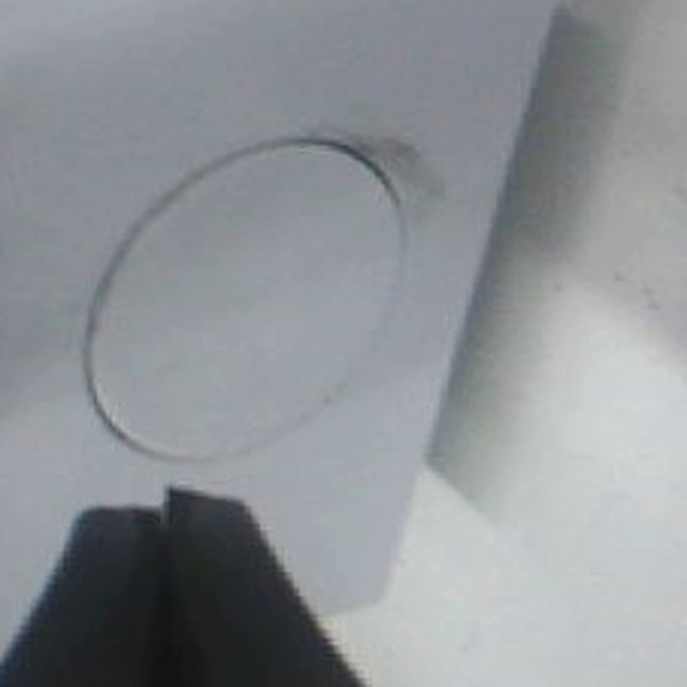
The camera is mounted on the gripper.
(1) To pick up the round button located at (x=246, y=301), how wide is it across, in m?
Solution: Around 0.037 m.
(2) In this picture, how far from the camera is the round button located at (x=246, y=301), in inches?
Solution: Around 5.7 in.
